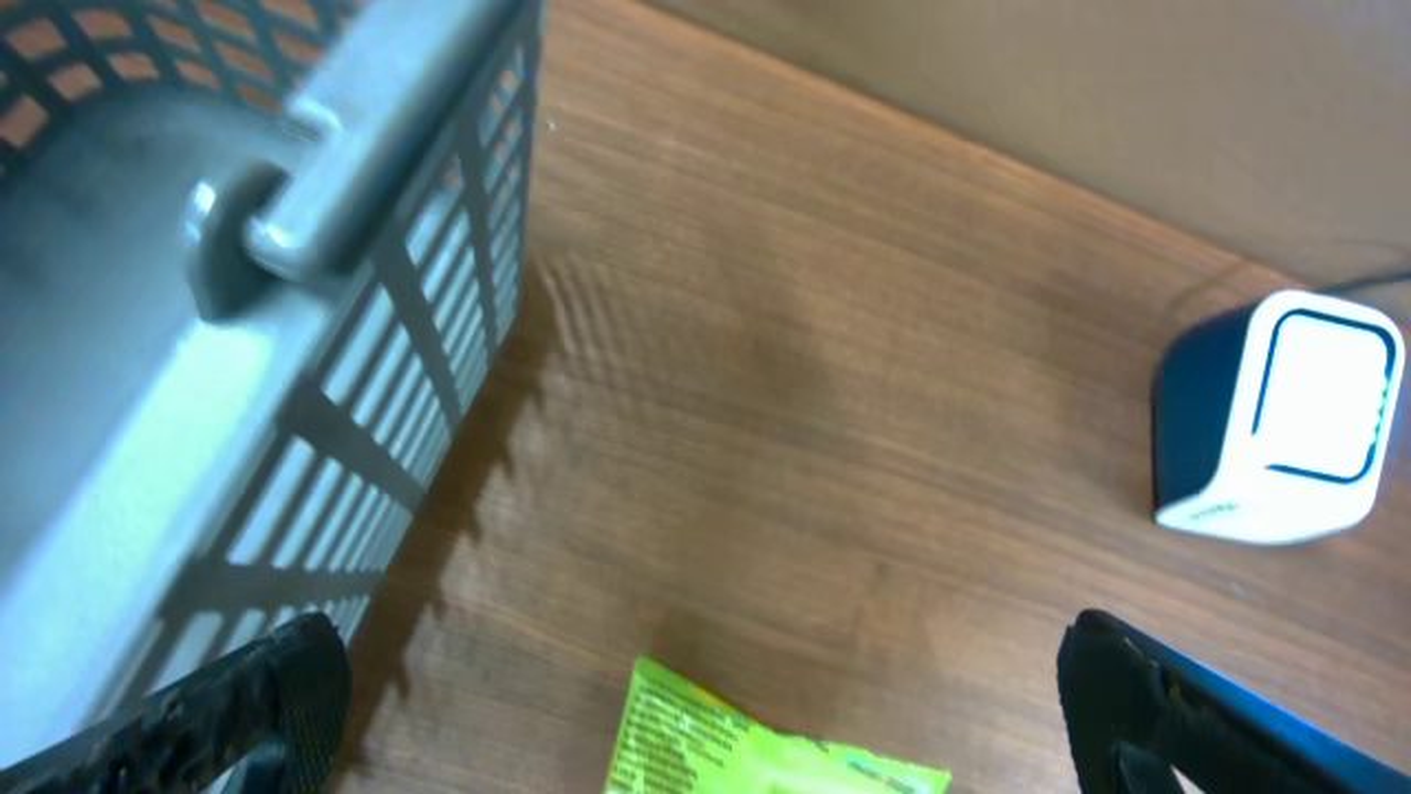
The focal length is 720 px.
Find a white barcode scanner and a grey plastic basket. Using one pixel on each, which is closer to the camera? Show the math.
White barcode scanner: at (1275, 387), depth: about 35.8 cm
Grey plastic basket: at (261, 239), depth: about 11.6 cm
Compare the depths: 11.6 < 35.8
Answer: grey plastic basket
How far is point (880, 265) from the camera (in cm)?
43.1
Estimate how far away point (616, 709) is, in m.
0.34
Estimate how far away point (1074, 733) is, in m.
0.09
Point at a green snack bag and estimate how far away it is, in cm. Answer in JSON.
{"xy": [693, 748], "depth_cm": 30.9}
